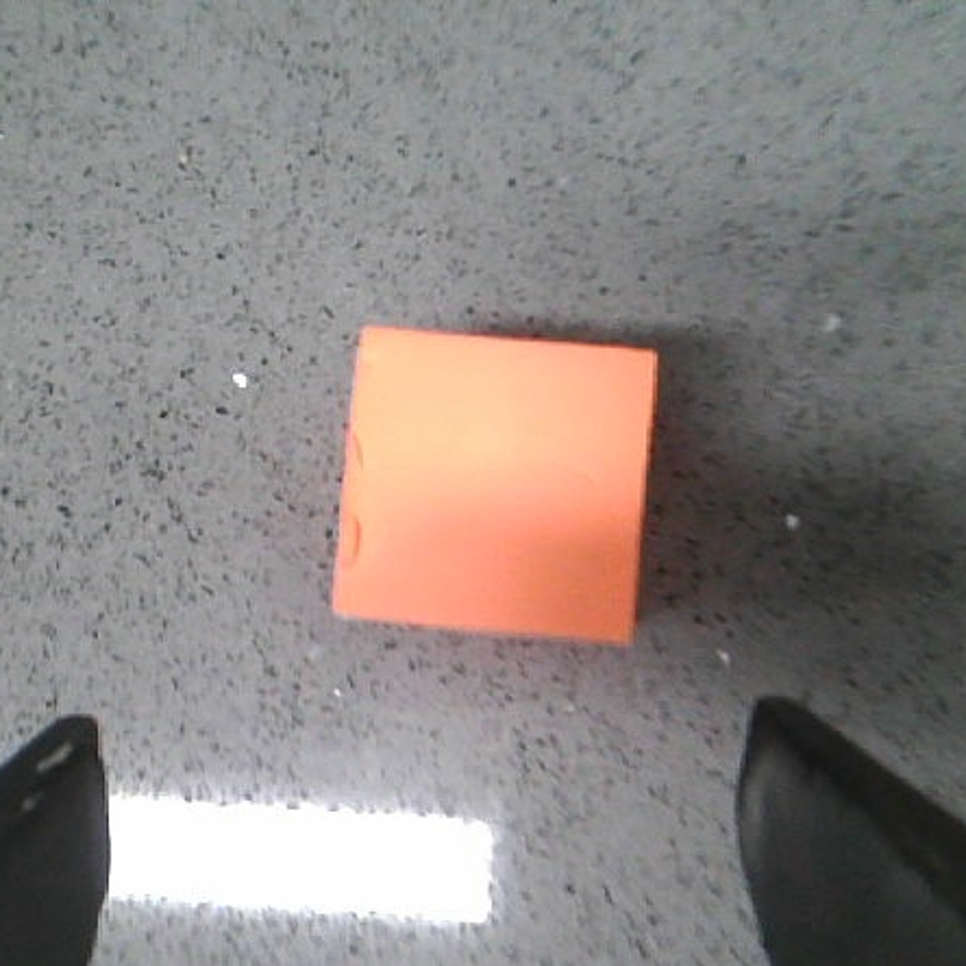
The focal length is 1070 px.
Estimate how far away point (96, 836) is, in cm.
11.0
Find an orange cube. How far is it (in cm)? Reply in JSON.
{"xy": [494, 488], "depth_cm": 21.6}
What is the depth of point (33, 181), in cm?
29.8
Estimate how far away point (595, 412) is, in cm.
21.6
